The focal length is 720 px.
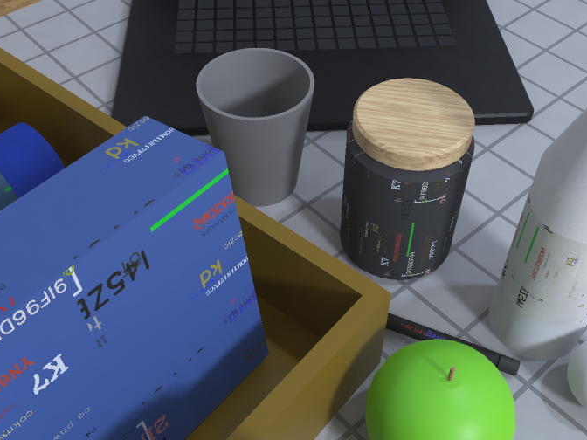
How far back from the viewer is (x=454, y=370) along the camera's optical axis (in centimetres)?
35.8

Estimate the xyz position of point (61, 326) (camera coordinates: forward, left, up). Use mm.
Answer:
(306, 98, -45)

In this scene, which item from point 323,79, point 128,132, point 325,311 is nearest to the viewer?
point 128,132

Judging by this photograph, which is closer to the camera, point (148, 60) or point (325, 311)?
point (325, 311)

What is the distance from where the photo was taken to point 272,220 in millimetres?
440

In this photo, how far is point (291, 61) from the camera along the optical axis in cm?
52.1

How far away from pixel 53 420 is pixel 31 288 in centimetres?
7.1

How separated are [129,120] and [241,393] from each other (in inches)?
10.58

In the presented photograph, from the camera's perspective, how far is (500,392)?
1.216ft

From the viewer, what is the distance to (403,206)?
1.447ft

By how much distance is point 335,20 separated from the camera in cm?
70.0

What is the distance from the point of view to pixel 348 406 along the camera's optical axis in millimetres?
438

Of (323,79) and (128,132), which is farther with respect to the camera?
(323,79)

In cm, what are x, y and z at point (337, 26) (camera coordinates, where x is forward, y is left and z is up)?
(69.4, -4.3, 18.7)

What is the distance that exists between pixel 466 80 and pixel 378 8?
0.445 ft

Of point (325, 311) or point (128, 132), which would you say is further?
point (325, 311)

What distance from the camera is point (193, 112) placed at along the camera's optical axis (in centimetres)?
60.8

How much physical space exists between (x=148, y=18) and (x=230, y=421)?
0.430m

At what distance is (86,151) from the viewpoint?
54.1 cm

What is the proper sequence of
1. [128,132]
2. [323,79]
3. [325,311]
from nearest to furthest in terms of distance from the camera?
[128,132]
[325,311]
[323,79]

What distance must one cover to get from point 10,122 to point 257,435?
0.390 meters

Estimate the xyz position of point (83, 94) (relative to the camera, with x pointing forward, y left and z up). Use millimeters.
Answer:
(643, 186, 111)

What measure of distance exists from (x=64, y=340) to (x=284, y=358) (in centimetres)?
17.8
